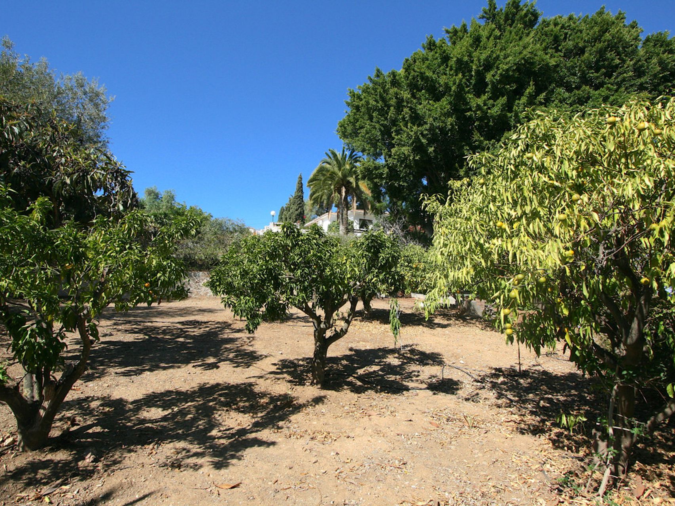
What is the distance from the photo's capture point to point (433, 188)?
756 inches

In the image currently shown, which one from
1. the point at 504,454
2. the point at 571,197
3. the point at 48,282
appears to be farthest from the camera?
the point at 504,454

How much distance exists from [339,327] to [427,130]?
10.2m

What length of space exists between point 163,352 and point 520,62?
52.2 feet

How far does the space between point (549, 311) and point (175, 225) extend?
410 centimetres

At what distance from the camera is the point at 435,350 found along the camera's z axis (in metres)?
9.74

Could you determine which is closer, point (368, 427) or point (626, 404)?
point (626, 404)

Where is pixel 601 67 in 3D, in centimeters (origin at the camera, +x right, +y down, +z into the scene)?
(1055, -744, 1550)

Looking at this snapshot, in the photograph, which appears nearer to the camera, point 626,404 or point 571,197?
point 571,197

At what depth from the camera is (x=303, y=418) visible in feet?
18.4

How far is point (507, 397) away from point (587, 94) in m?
13.6

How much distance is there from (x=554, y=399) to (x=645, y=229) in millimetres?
4869

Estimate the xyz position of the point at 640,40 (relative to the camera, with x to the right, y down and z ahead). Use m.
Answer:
(12.16, -8.55, 15.59)

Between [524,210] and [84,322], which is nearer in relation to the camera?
[524,210]

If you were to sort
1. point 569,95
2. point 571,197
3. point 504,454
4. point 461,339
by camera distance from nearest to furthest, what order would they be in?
1. point 571,197
2. point 504,454
3. point 461,339
4. point 569,95

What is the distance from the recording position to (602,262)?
9.93 feet

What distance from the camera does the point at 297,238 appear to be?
225 inches

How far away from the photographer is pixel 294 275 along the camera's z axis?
18.8 feet

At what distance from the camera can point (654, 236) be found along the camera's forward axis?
8.27 feet

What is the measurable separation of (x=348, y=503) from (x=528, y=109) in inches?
161

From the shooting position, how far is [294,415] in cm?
570

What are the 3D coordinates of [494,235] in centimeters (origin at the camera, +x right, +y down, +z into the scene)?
(138, -15, 339)

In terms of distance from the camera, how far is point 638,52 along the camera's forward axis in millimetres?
15151
